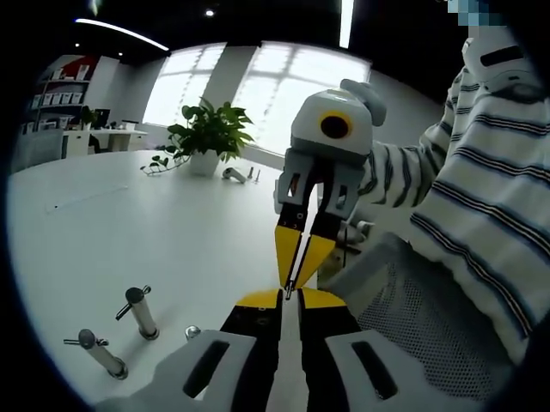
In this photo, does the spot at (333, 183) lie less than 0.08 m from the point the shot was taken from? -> No.
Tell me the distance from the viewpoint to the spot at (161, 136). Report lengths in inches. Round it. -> 105 in.
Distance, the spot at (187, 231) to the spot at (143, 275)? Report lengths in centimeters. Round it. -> 16 cm.
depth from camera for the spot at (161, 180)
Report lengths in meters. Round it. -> 0.53 m.
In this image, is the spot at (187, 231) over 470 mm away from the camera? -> No.
